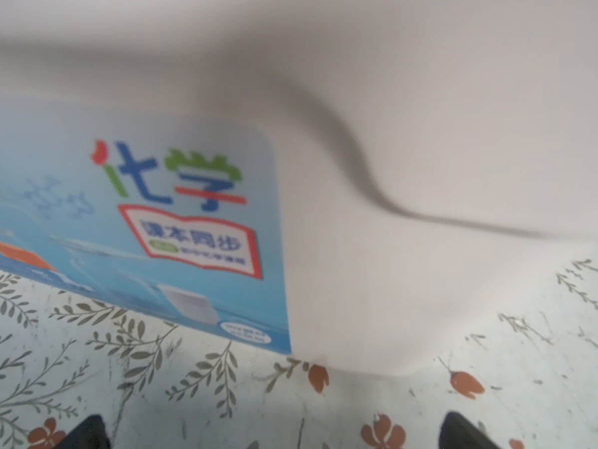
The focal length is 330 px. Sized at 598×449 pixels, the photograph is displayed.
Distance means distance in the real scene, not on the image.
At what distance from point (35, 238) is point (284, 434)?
11.1 cm

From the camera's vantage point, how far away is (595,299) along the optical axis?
0.514 ft

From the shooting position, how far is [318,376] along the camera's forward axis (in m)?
0.134

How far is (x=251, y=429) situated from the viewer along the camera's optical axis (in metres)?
0.122

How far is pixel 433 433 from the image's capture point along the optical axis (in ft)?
0.404

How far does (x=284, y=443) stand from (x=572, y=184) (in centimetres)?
11.5

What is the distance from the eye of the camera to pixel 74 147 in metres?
0.060

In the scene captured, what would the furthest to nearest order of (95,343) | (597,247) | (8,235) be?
1. (597,247)
2. (95,343)
3. (8,235)

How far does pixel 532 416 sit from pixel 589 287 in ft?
0.220

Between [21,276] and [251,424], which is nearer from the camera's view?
[251,424]

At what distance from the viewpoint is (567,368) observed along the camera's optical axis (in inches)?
5.44

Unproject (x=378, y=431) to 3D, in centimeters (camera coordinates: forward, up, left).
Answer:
(12.3, -7.1, -2.9)

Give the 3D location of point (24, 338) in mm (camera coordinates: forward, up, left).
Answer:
(141, -49, 125)

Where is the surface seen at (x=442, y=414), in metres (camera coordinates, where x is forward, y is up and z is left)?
(0.127, -0.067, -0.053)

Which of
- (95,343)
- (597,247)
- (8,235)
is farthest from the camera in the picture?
(597,247)

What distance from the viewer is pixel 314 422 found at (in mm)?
124

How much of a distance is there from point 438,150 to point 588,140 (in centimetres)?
1.7

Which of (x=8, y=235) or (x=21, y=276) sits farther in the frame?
(x=21, y=276)

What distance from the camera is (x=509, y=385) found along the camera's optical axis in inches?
5.27

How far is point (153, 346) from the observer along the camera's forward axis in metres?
0.140

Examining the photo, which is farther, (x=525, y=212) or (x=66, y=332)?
(x=66, y=332)

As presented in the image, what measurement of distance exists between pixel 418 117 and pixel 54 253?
128 mm

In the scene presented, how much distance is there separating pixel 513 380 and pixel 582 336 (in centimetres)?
3.8
